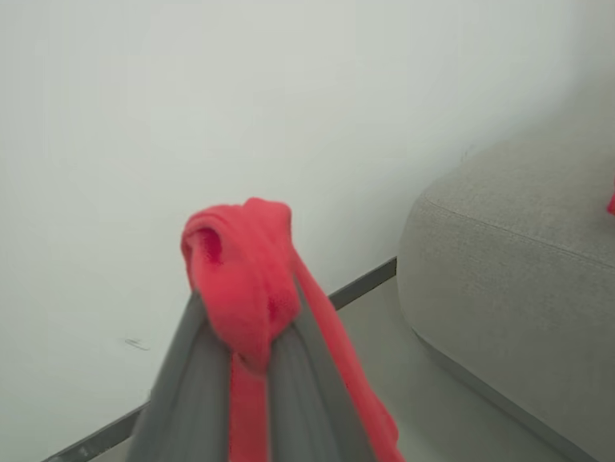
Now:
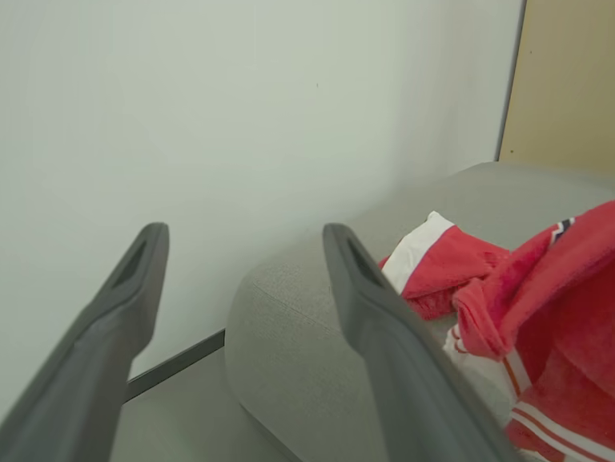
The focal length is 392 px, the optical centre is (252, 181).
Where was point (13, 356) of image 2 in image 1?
[185, 295]
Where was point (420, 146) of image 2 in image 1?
[611, 22]
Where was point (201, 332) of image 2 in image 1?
[366, 264]
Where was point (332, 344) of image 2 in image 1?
[564, 264]
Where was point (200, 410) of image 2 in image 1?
[373, 344]
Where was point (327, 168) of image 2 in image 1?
[492, 65]
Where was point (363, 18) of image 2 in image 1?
out of view
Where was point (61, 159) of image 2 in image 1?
[198, 93]
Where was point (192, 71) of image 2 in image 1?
out of view
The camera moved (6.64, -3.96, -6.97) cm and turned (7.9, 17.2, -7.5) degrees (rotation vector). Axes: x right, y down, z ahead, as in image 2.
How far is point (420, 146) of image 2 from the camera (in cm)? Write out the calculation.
In image 1: (611, 22)
Lens distortion: too large to triangulate
Depth by eye ~ 136.2 cm
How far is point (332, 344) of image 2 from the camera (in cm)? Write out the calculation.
In image 1: (564, 264)
Lens distortion: too large to triangulate
Depth by eye ~ 51.2 cm
